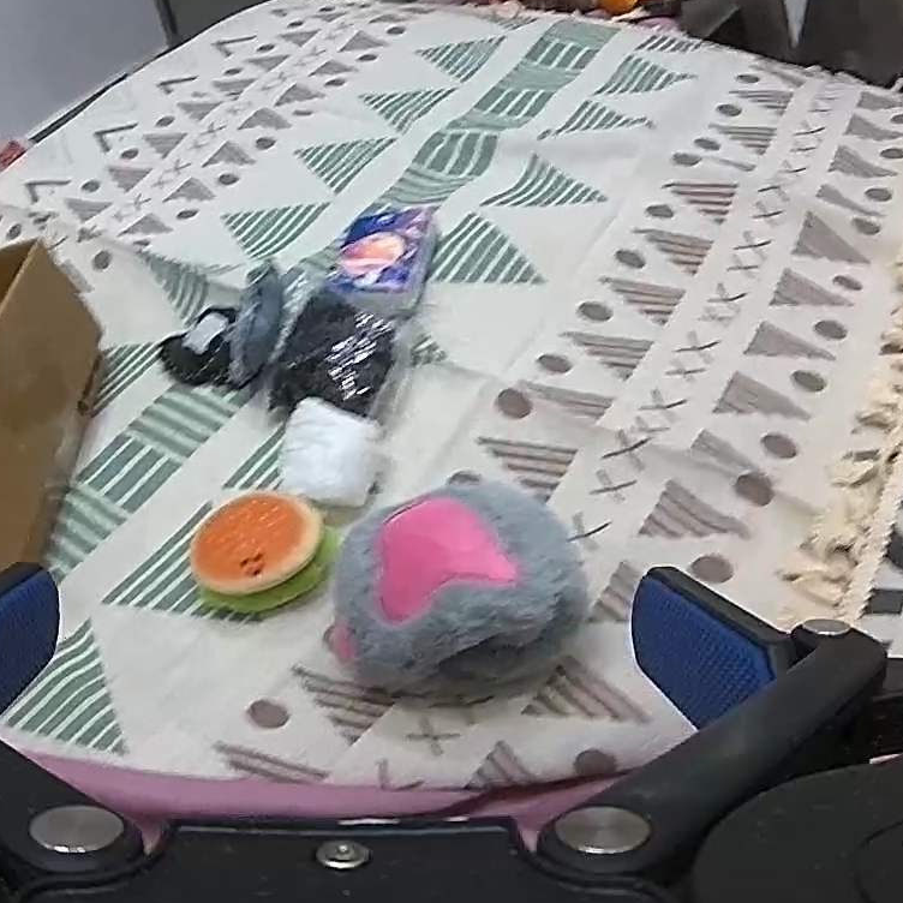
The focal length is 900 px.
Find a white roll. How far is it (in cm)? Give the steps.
Pixel: (335, 453)
Endpoints: (281, 438), (377, 476)
Apparent size = sqrt((377 - 281)^2 + (476 - 438)^2) = 103 px
Actual size: about 4.7 cm
Depth = focal length * actual size / apparent size = 900 * 4.7 / 103 = 41.1 cm
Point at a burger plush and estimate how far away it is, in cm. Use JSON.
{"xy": [259, 555], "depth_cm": 36.7}
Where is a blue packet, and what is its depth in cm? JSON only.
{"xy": [383, 257], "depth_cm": 49.0}
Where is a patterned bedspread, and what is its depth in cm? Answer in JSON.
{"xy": [737, 237], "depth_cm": 48.6}
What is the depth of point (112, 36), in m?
1.810
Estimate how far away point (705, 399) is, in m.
0.410
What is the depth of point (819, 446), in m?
0.372
